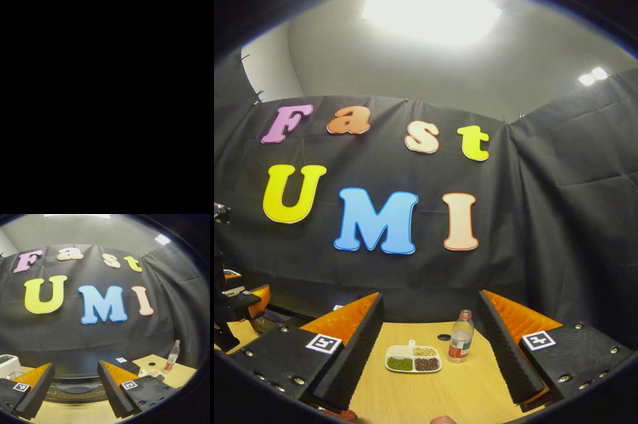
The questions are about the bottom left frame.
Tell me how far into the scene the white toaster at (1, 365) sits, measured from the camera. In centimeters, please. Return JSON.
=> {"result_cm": 16.0}
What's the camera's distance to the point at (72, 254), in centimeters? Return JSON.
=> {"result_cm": 70.5}
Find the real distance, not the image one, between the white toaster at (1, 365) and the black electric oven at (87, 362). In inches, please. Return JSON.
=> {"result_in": 15.8}
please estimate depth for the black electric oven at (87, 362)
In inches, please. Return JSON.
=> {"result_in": 12.5}
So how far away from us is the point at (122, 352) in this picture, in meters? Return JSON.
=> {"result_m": 0.673}
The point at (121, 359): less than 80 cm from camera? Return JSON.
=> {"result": true}
